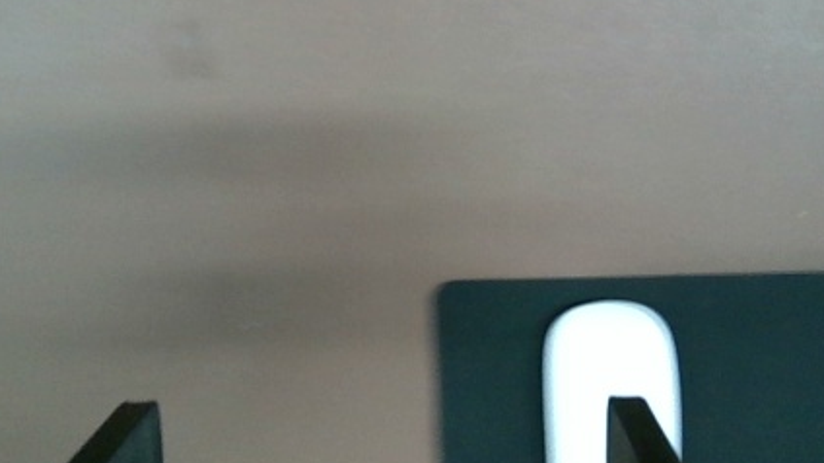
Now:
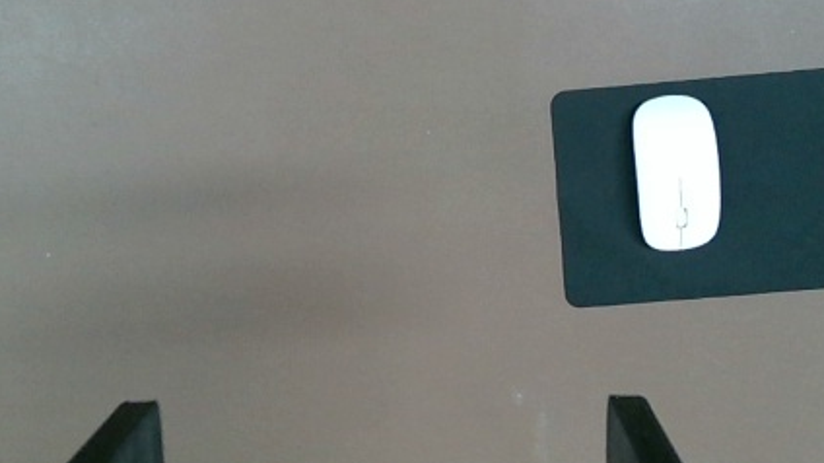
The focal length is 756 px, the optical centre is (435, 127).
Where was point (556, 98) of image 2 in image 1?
[445, 289]
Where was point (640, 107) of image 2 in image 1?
[564, 316]
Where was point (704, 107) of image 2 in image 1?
[660, 321]
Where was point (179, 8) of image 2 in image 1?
out of view
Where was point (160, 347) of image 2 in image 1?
out of view
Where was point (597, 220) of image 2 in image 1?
out of view
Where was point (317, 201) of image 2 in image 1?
[85, 411]
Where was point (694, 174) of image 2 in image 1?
hidden
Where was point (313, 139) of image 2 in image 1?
[82, 321]
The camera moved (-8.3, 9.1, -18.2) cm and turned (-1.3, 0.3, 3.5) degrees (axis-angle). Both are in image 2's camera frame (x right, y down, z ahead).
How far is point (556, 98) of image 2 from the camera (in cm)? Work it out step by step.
Same point in image 1: (445, 289)
Lens distortion: small
Corrected for the turn = (445, 289) rotated by (1.3, -0.3, -3.5) degrees = (450, 270)
Parallax in y = 270 - 98 = 172 px
Pixels from centre = 270 - 127 = 143 px
Depth = (focal length × move down - pixels from centre × move ahead) / parallax = (756 × 9.1 - 143 × (-18.2)) / 172 = (6879.6 - (-2602.6)) / 172 = 9482.2 / 172 = 55.1 cm
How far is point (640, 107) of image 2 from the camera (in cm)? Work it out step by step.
Same point in image 1: (564, 316)
Lens distortion: small
Corrected for the turn = (564, 316) rotated by (1.3, -0.3, -3.5) degrees = (570, 290)
Parallax in y = 290 - 107 = 183 px
Pixels from centre = 290 - 127 = 163 px
Depth = (focal length × move down - pixels from centre × move ahead) / parallax = (756 × 9.1 - 163 × (-18.2)) / 183 = (6879.6 - (-2966.6)) / 183 = 9846.2 / 183 = 53.8 cm
